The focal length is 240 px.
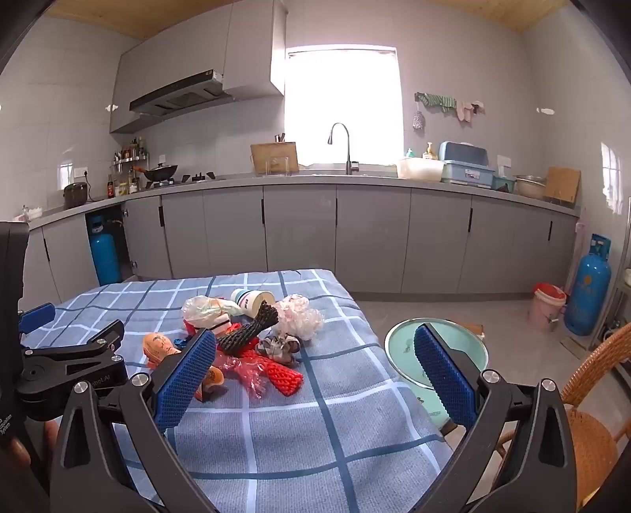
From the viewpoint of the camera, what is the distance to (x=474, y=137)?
1.52 m

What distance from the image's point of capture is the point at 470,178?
53.38 inches

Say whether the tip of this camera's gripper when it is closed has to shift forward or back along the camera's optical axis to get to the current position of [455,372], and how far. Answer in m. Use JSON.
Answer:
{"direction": "back", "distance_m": 0.059}

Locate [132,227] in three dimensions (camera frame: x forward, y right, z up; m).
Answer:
(1.588, -1.469, 0.262)

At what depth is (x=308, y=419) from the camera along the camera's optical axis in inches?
10.57

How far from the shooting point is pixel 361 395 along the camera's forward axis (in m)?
0.31

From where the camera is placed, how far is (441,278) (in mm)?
1400

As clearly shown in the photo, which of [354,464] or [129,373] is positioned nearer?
[354,464]

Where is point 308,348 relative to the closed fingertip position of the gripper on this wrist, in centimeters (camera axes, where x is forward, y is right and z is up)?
(29.8, -0.9, -12.7)

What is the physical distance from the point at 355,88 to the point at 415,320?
1.83 metres

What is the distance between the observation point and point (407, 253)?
1.38m

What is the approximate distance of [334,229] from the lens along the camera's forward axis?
1.39 meters

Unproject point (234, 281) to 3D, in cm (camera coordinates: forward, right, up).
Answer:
(67.6, -22.5, -6.6)

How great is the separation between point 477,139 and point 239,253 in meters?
2.10

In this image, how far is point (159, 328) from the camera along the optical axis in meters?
0.45

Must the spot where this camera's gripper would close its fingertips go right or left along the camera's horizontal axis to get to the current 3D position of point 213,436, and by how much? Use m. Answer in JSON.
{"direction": "left", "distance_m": 0.126}

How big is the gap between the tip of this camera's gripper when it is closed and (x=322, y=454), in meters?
0.21

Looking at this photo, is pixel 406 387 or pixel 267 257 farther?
pixel 267 257

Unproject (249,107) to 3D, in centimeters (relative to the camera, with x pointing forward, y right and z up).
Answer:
(171.4, -53.1, 127.2)

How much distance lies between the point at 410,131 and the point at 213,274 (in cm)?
183.9

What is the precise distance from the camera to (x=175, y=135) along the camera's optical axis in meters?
1.86

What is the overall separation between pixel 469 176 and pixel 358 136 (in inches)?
34.89

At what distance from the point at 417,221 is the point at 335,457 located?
131.8cm

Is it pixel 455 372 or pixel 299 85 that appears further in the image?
pixel 299 85

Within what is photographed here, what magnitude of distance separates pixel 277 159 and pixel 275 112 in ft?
1.48

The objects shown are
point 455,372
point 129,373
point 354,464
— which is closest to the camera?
point 455,372

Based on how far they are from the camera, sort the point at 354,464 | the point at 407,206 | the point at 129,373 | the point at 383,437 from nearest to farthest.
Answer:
1. the point at 354,464
2. the point at 383,437
3. the point at 129,373
4. the point at 407,206
